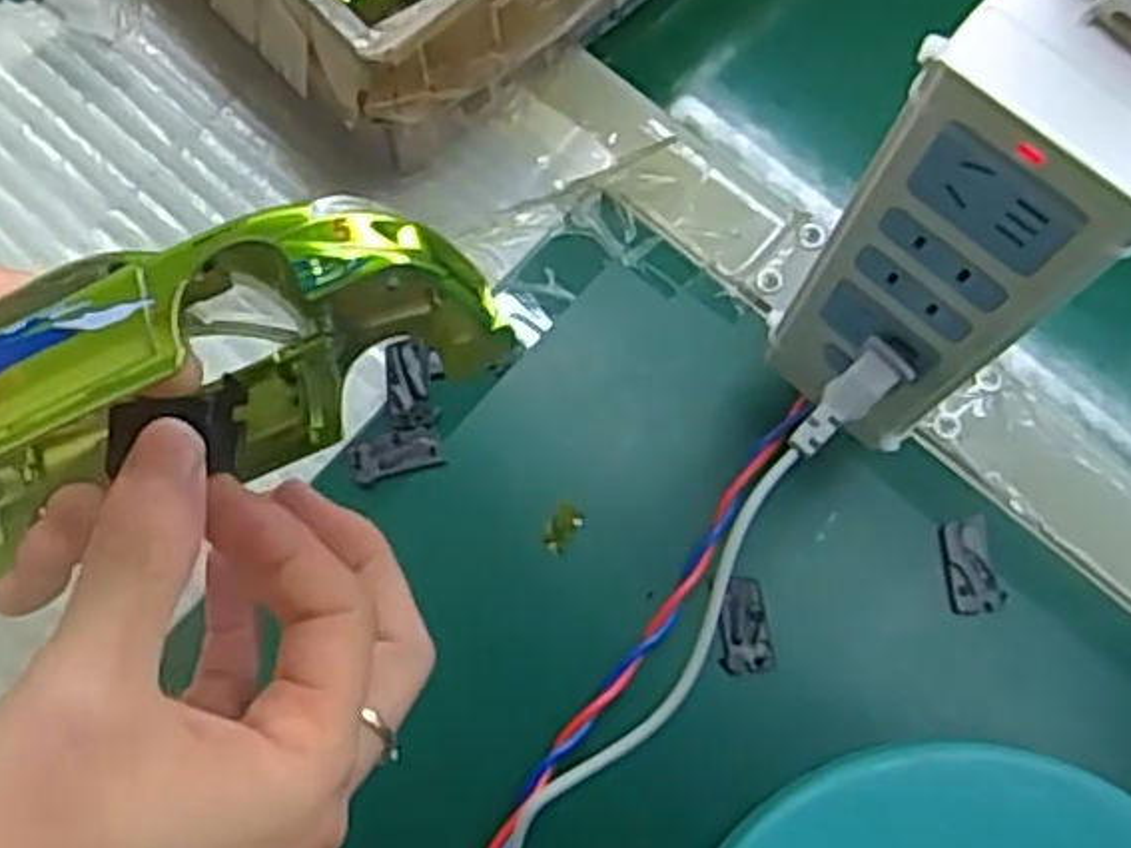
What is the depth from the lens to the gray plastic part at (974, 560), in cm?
43.3
